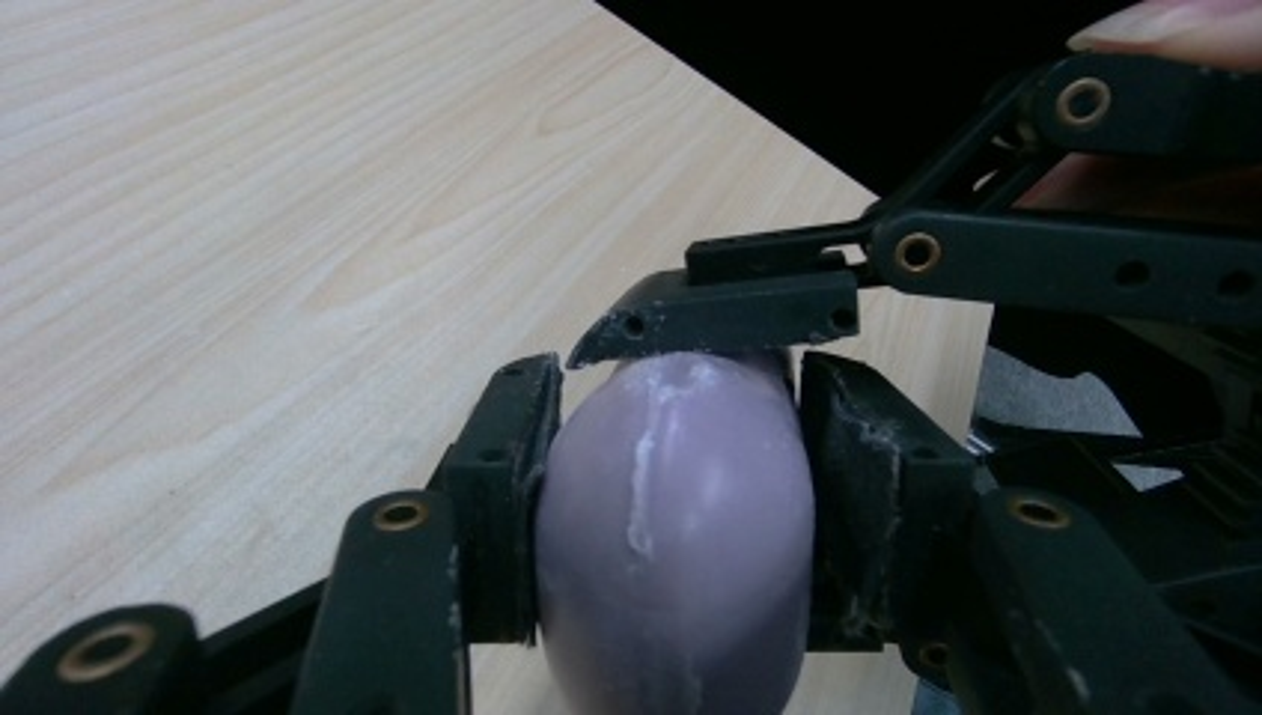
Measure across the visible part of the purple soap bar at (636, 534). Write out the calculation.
Real span ≈ 3.1 cm
Edges: (537, 534), (811, 534)
Apparent span = 811 - 537 = 274 px
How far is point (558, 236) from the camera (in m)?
0.292
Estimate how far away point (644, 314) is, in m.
0.088
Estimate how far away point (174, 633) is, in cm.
5.3
